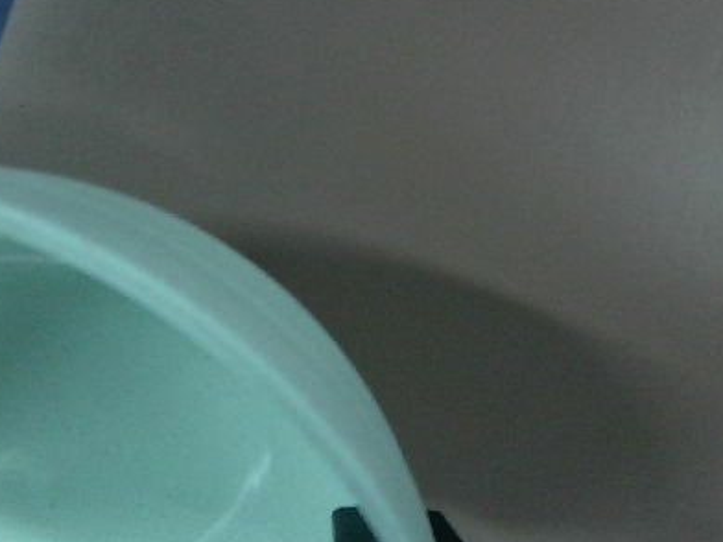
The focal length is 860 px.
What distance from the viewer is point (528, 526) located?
189 millimetres

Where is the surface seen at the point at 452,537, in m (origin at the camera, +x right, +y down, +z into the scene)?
(0.015, 0.045, 0.146)

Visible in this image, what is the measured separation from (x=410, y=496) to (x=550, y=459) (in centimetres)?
4.6

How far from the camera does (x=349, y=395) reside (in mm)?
168

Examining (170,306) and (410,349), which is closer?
(170,306)

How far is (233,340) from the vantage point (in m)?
0.161

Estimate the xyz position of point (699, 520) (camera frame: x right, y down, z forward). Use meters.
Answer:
(0.072, 0.053, 0.186)

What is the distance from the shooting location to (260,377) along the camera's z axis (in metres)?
0.160

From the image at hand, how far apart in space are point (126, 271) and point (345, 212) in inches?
1.82

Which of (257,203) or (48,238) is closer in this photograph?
(48,238)

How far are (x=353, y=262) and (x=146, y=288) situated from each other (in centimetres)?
4.4

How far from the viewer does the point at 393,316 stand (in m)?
0.181

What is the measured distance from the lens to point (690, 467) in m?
0.184

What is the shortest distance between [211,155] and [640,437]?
0.108 metres

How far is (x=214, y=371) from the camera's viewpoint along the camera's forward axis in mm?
180

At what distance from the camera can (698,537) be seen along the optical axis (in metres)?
0.187
